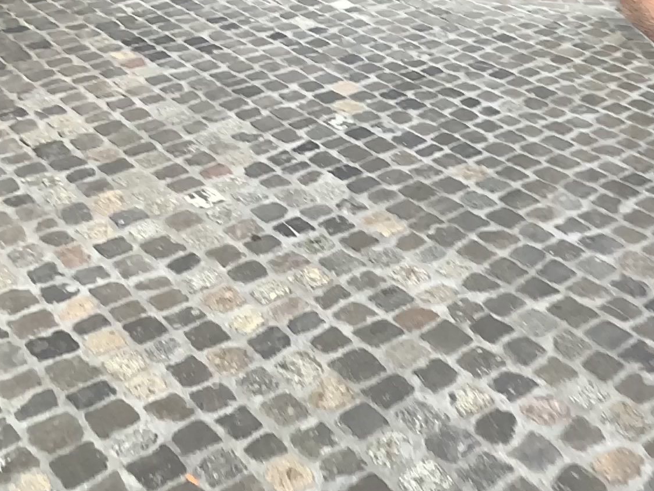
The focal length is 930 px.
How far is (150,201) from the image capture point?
281 cm

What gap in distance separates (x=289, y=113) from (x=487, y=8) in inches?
61.5

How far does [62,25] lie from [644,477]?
3.16 meters

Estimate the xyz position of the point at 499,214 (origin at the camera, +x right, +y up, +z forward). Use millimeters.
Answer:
(515, 93, 2738)

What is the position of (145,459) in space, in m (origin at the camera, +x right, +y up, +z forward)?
(-0.37, -0.44, 1.93)

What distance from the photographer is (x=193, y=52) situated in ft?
12.5

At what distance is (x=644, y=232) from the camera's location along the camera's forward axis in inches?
105

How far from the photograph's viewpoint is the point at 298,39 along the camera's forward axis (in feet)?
13.0

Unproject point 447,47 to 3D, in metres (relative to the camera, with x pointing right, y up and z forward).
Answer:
(0.52, 0.85, 3.94)

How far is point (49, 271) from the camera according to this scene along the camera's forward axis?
250 centimetres

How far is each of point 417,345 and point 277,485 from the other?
0.54 m

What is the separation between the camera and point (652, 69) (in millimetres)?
3785

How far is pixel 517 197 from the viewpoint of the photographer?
2.83 m

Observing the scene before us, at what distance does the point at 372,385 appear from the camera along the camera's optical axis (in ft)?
6.98

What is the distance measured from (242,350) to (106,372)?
12.3 inches

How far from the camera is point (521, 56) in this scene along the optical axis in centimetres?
387
